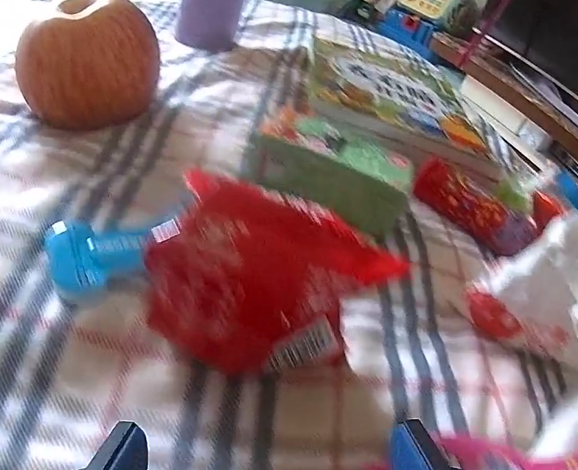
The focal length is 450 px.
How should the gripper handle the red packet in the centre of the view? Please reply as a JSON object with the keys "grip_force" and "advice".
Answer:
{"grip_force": "gentle", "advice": "Pinch the packet lightly and lift it slowly so that it is neither crushed nor torn."}
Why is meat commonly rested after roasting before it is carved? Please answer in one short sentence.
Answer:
Resting helps the meat to retain its juices when it is carved.
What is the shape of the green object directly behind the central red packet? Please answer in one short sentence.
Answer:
It is shaped like a rectangular block.
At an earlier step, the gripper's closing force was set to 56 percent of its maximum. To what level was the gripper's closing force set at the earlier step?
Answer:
56 percent of maximum
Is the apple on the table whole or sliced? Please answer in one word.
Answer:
Whole
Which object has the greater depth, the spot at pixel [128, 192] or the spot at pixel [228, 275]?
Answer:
spot at pixel [128, 192]
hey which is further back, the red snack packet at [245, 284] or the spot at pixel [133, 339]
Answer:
spot at pixel [133, 339]
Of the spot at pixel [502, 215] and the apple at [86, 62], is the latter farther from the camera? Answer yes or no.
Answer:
no
